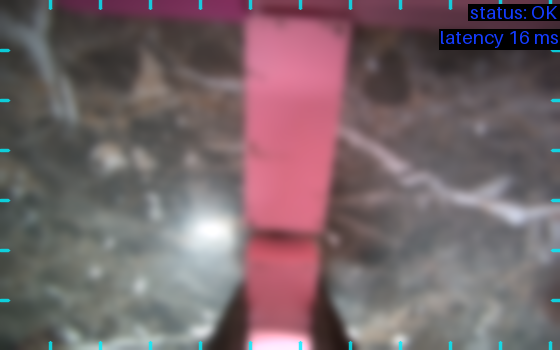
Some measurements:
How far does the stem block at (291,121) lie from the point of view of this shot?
Approx. 2.3 in.

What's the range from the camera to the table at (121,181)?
Approx. 3.3 in.

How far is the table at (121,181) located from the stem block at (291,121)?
Approx. 3.0 in.

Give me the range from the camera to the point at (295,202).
Approx. 2.6 in.

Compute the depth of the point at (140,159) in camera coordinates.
Approx. 3.2 in.

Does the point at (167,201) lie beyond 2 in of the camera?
Yes.

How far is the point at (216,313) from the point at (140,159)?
Approx. 3.2 in.

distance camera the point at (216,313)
Approx. 4.1 in.

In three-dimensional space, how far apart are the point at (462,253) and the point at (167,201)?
Approx. 5.2 in.

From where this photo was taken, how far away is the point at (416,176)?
Approx. 3.1 in.

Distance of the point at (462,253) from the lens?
Approx. 3.5 in.

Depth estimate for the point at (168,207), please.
Approx. 3.4 in.

